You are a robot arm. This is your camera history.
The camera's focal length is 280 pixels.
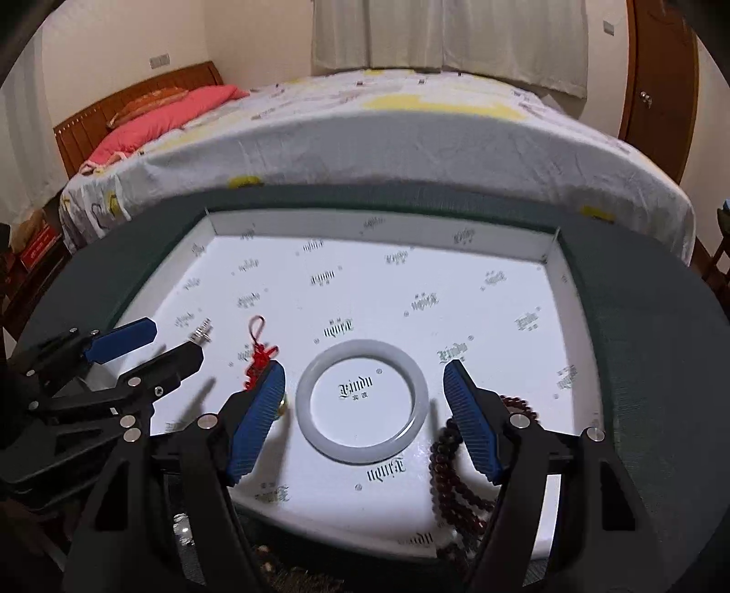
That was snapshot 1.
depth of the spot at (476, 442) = 0.08m.
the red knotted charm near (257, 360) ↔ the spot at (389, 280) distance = 0.10m.
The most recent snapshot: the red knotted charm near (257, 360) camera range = 0.15m.
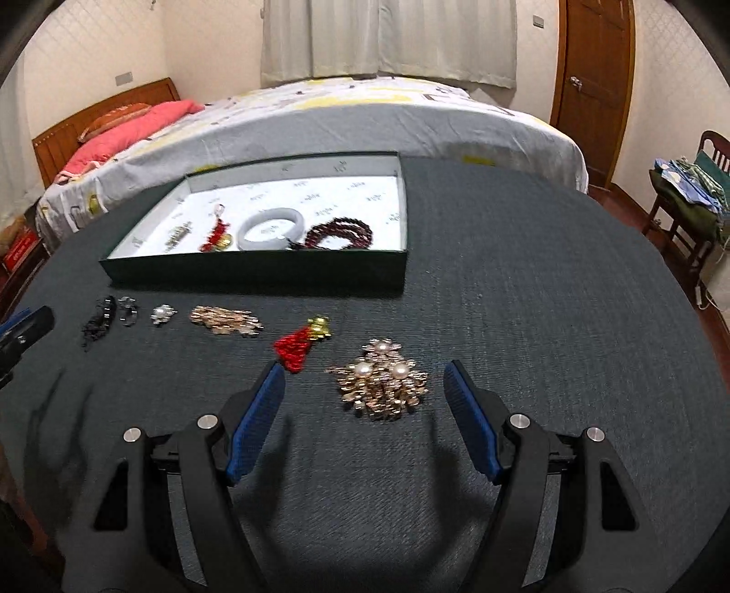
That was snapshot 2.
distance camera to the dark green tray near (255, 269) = 0.20m.
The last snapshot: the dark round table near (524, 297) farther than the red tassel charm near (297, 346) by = 0.03m.
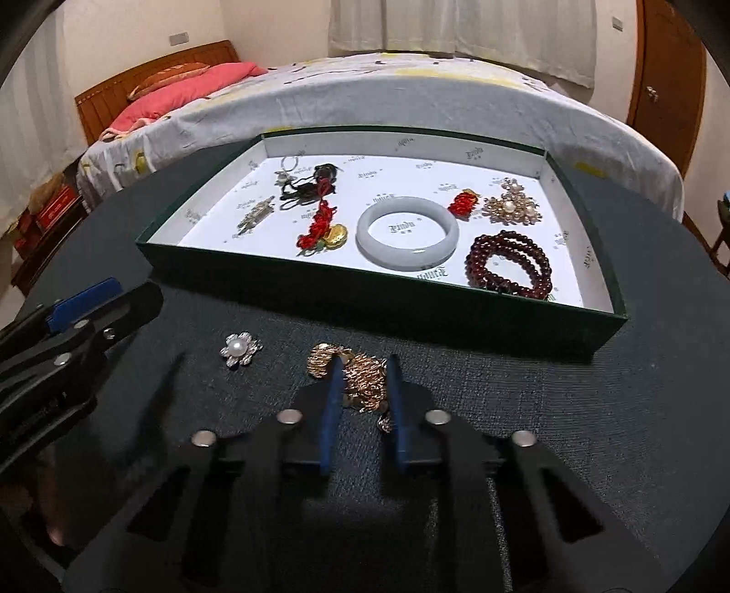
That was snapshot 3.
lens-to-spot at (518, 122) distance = 0.33m.
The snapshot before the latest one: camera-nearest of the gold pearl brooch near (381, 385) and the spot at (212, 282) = The gold pearl brooch near (381, 385).
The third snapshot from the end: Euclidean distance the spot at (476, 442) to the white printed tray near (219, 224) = 0.29m.
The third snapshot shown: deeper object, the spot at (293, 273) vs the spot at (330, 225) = The spot at (330, 225).
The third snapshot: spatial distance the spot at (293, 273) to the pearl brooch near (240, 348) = 0.05m.
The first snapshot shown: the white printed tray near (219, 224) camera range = 0.26m.
